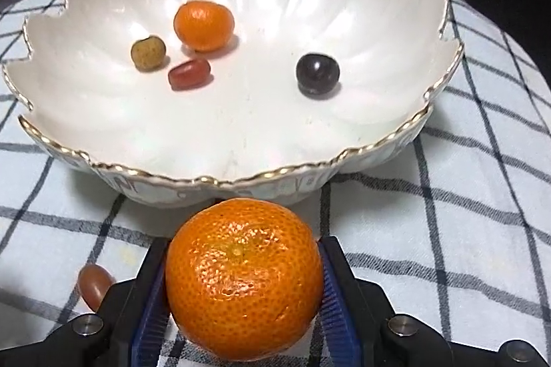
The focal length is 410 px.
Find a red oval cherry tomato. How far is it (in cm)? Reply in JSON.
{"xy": [190, 75], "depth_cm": 27.8}
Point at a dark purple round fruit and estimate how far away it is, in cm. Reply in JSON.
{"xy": [318, 74], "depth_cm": 25.8}
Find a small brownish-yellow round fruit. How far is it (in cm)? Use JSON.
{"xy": [148, 52], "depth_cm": 29.3}
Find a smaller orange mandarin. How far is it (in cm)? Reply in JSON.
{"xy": [203, 25], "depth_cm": 29.3}
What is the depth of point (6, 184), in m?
0.240
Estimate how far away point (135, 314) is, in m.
0.079
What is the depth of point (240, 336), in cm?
8.9
